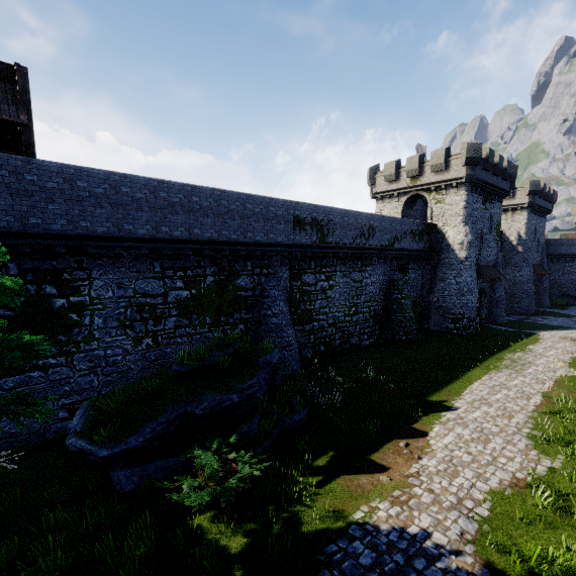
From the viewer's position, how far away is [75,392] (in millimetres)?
13303

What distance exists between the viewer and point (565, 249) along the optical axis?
2039 inches

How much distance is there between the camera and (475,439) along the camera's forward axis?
11.5 meters

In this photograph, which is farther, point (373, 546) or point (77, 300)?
point (77, 300)

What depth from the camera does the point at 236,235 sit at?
17135mm

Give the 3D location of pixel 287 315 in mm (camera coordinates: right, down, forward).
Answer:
(-6, 1661, 19002)

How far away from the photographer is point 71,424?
1327 cm

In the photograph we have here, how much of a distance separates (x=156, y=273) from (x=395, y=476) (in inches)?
498

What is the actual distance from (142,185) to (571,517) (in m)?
18.0

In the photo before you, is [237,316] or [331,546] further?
[237,316]

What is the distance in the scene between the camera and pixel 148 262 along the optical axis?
14.9 meters

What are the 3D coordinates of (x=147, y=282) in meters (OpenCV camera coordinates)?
(-6.37, -0.23, 14.87)

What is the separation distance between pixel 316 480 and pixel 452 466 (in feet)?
14.4

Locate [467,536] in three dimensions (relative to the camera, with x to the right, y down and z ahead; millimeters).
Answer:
(4371, 6041, 7499)

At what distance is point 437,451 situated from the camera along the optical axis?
433 inches

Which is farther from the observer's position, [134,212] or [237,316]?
[237,316]

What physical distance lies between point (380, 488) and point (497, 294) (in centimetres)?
3288

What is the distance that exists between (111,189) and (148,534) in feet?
39.3

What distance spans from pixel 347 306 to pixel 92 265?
1653 centimetres

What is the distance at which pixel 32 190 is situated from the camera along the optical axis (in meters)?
11.8

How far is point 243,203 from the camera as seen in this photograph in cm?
1726

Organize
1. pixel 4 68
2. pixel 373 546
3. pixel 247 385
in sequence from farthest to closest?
pixel 4 68, pixel 247 385, pixel 373 546

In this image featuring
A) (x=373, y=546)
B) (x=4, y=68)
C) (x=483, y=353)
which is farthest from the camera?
(x=483, y=353)
